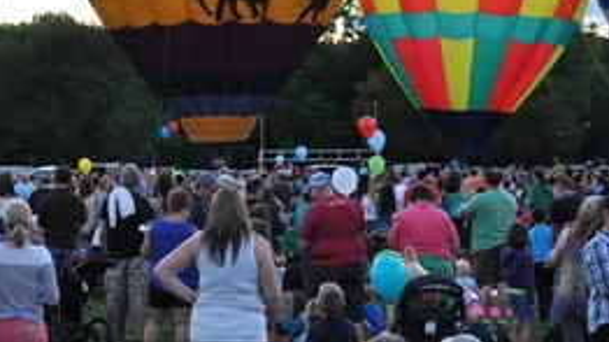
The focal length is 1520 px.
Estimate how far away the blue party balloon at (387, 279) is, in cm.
964.8
